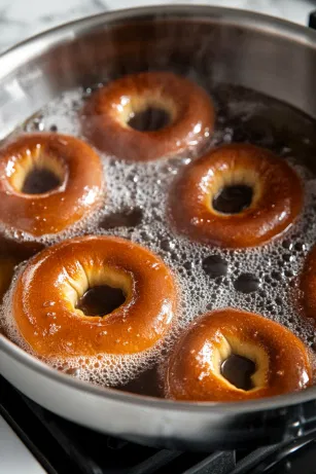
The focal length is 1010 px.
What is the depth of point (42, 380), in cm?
53.2
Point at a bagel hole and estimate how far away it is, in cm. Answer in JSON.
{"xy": [101, 300], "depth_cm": 64.6}
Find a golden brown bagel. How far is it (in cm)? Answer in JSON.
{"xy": [82, 274], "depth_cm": 64.5}
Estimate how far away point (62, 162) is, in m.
0.713
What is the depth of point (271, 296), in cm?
64.5
